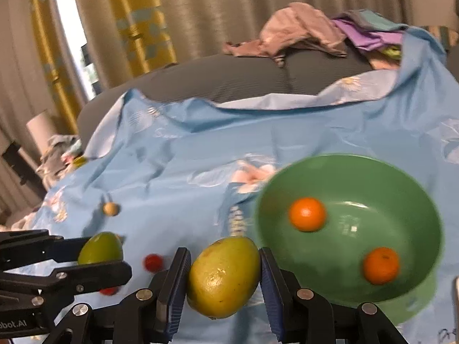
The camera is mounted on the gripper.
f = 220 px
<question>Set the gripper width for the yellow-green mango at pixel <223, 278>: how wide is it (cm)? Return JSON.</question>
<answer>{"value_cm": 3.3}</answer>
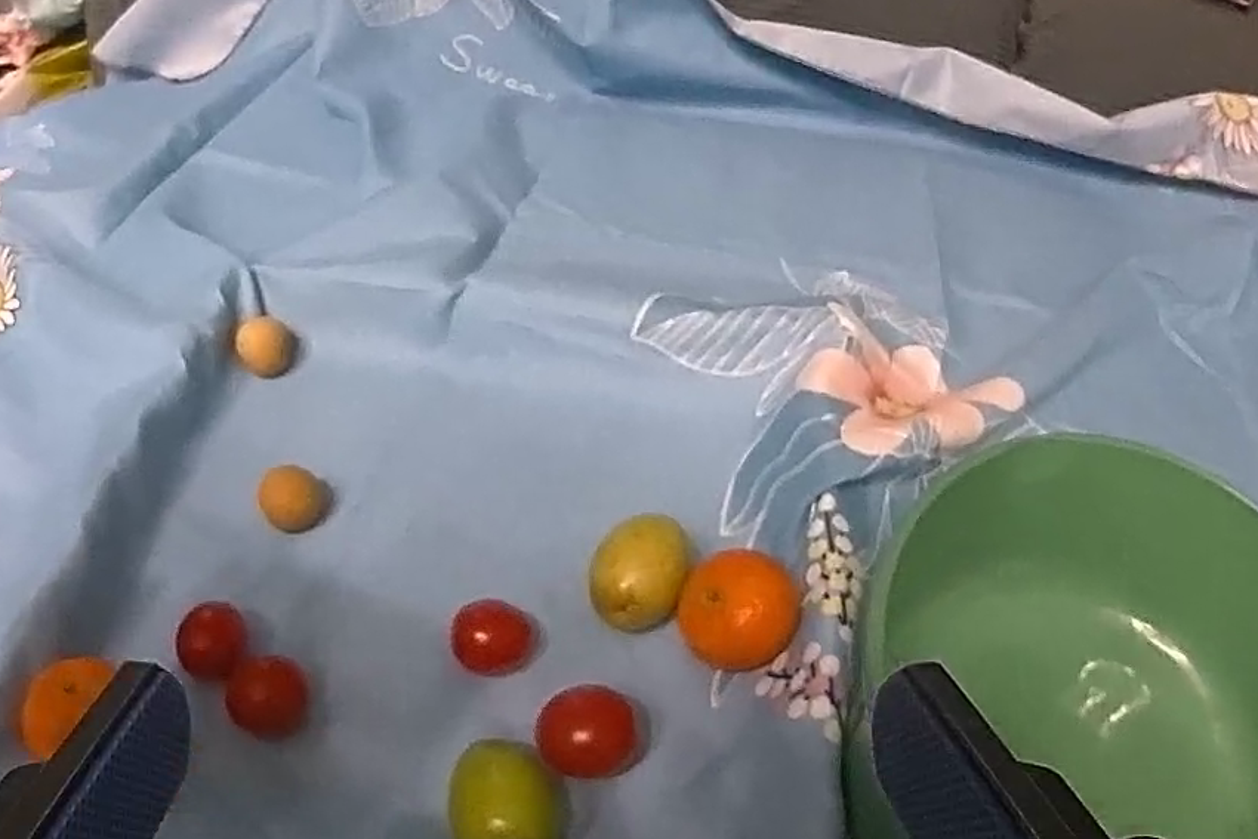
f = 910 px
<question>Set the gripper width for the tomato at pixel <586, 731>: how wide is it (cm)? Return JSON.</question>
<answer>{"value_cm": 3.6}</answer>
